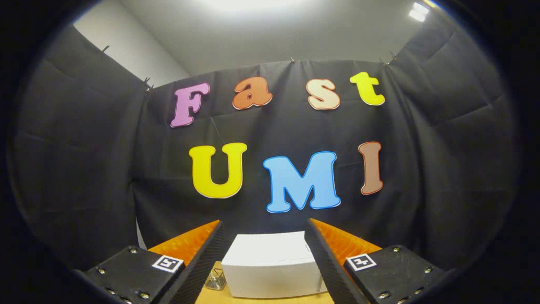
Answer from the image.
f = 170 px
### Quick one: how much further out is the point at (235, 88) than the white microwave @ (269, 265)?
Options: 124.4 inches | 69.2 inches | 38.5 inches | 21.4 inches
21.4 inches

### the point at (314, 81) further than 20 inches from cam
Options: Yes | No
Yes

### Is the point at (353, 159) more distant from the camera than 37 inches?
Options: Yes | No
No

